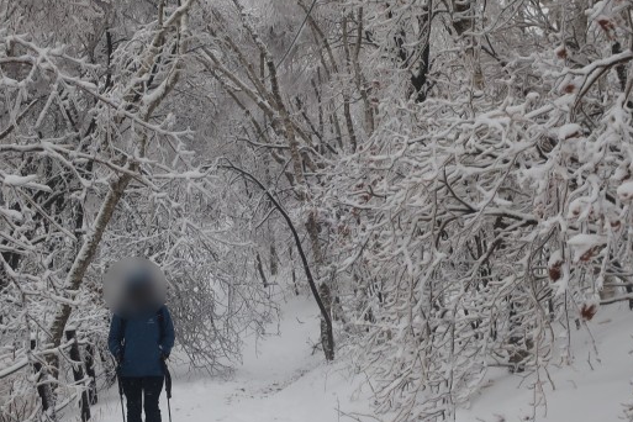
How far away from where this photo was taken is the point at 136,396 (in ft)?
22.5

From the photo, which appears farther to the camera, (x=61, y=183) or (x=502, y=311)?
(x=61, y=183)

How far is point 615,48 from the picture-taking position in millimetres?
3399

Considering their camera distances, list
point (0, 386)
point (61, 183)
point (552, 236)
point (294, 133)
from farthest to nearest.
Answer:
1. point (294, 133)
2. point (61, 183)
3. point (0, 386)
4. point (552, 236)

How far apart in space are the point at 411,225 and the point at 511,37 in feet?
10.3

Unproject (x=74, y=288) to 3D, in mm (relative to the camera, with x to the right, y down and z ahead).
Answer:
(-2573, 818, 7958)

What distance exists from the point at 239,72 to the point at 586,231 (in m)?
13.6

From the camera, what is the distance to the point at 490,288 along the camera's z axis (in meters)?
4.74

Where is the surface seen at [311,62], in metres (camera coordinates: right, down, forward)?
(-0.10, -2.89, 14.49)

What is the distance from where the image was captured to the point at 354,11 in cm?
1253

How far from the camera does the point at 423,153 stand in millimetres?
4721

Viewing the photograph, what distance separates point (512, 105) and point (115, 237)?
33.5 feet

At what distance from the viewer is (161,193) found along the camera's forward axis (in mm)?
8873

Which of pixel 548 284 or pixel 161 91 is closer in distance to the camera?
pixel 548 284

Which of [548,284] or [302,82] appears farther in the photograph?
[302,82]

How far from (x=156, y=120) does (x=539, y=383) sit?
32.2 feet

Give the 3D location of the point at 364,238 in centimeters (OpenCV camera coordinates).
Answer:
(33, 19, 526)

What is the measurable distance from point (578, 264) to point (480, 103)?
187 centimetres

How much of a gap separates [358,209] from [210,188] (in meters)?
6.83

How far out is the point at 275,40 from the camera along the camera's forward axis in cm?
1435

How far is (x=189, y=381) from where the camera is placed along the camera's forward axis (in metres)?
15.1

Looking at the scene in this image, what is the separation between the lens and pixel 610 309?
6260mm

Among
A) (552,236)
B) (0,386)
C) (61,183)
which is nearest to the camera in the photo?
(552,236)
